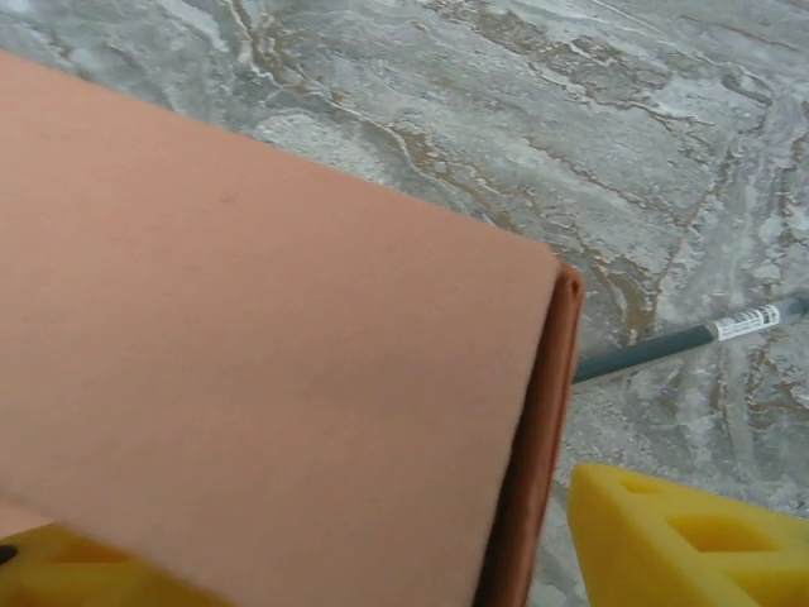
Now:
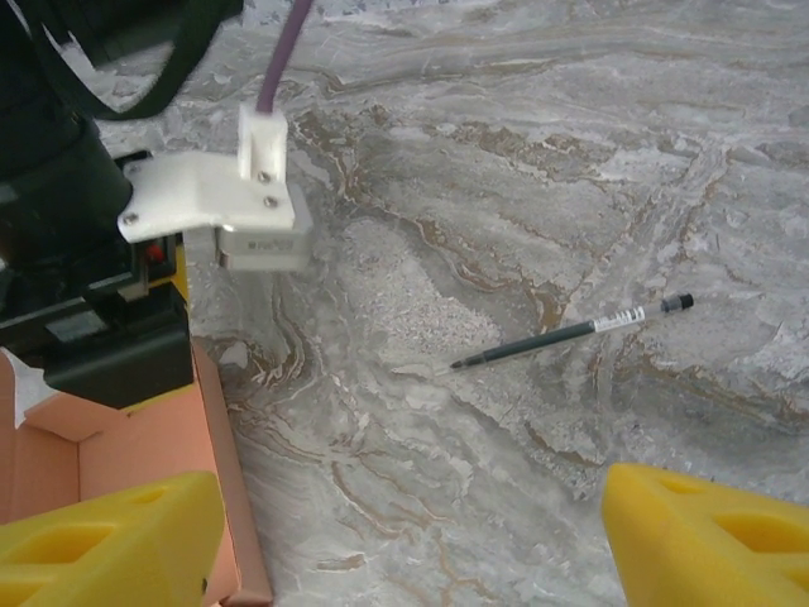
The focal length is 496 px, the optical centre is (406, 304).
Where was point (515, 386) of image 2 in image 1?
[608, 435]
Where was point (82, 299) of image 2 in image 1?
moved
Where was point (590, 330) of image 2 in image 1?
[709, 339]
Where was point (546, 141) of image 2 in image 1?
[575, 43]
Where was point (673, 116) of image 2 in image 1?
[729, 45]
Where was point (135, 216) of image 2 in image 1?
moved
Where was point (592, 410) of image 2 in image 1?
[733, 477]
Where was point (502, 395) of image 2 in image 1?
[591, 451]
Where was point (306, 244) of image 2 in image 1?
moved
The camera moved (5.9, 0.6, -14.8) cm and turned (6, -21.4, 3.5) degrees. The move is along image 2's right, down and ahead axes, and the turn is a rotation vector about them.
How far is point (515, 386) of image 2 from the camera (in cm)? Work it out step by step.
In image 1: (608, 435)
Lens distortion: small
Corrected for the turn = (608, 435) rotated by (-6, 21.4, -3.5) degrees = (907, 517)
Disparity in x = 907 − 515 = 392 px
Pixels from centre = 907 − 406 = 501 px
Depth = (focal length × move right − pixels from centre × move ahead) / disparity = (496 × 5.9 − 501 × (-14.8)) / 392 = (2926.4 − (-7414.8)) / 392 = 10341.2 / 392 = 26.4 cm
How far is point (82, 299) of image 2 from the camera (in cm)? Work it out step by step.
In image 1: it moved, so can't triangulate
Depth ≈ 17.6 cm
